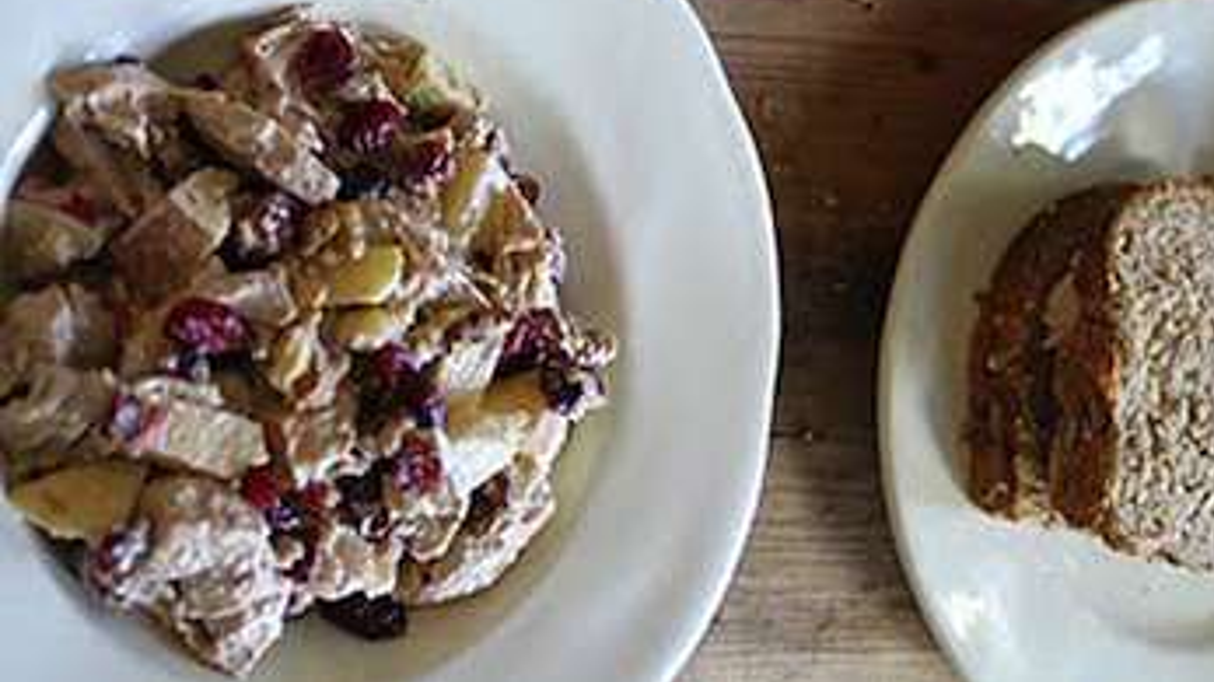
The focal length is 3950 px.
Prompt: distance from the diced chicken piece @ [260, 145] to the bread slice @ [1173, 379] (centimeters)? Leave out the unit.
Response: 26.4

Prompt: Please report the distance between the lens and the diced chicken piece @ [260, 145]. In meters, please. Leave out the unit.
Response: 0.907

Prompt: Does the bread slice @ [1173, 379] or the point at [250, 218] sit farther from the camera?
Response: bread slice @ [1173, 379]

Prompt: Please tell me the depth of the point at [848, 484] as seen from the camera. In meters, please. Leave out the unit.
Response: 1.070

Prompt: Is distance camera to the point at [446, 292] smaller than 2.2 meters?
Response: yes

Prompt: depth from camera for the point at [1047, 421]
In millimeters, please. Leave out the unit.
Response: 1057

